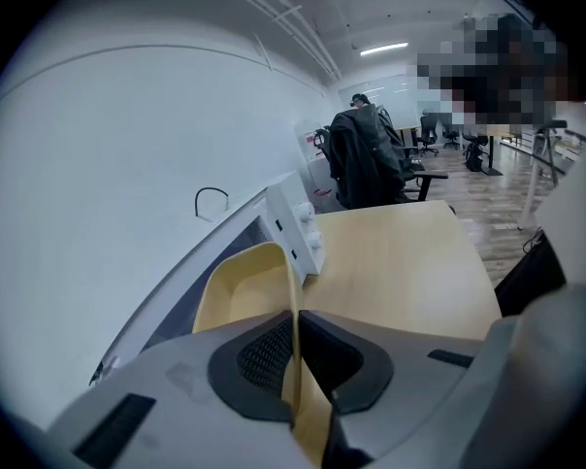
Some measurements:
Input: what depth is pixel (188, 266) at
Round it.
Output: 14 cm, roughly.
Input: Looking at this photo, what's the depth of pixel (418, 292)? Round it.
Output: The depth is 22 cm.
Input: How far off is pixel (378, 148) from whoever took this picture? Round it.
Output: I'd estimate 59 cm.
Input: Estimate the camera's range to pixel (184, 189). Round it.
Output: I'd say 58 cm.
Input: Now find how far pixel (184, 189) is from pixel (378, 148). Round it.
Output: It comes to 94 cm.
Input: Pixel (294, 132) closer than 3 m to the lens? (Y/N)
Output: Y
